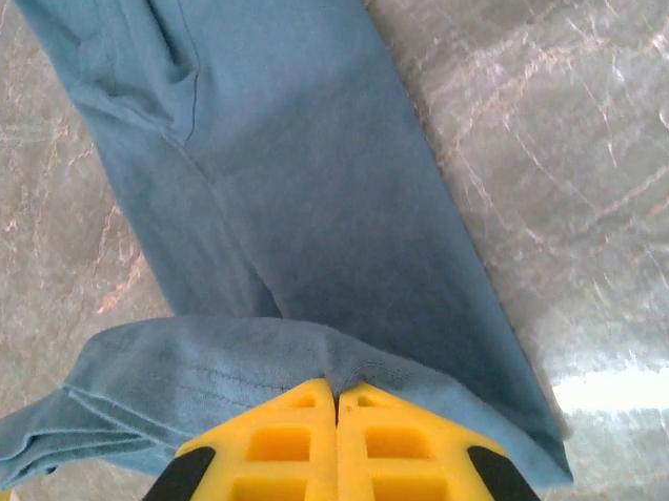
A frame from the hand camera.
From where the camera stands, is the point at <407, 329> or the point at <603, 213> closer? The point at <603, 213>
The point at <219, 300> is how far from the camera, in centimeters? 25.5 cm
Estimate depth: the point at <209, 312>. I need it in centimeters. 26.1 cm
Please tell me the depth of the point at <481, 47> as seen from the camera. I need it in centimeters. 16.4 cm
Could you estimate how far the point at <155, 110> is from the camera, in centimeters? 22.6 cm
Depth estimate for the point at <580, 84>, please. I need it in centimeters. 15.2 cm
